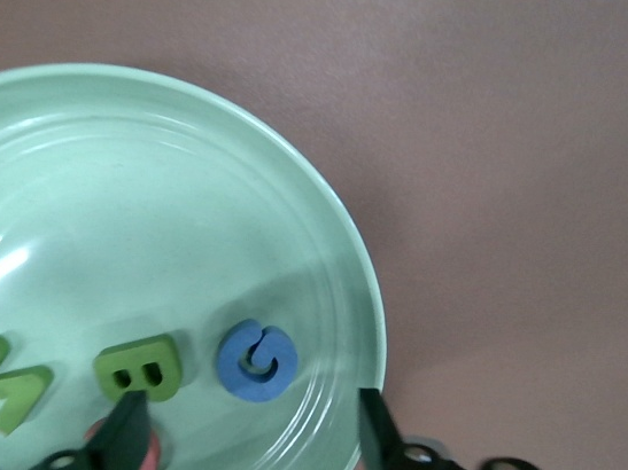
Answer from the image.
**What lateral offset separates the pale green plate near 49,115 from the gripper's fingertips, in inches? Roughly is fine. Tell me briefly.**
Probably 3in to the left.

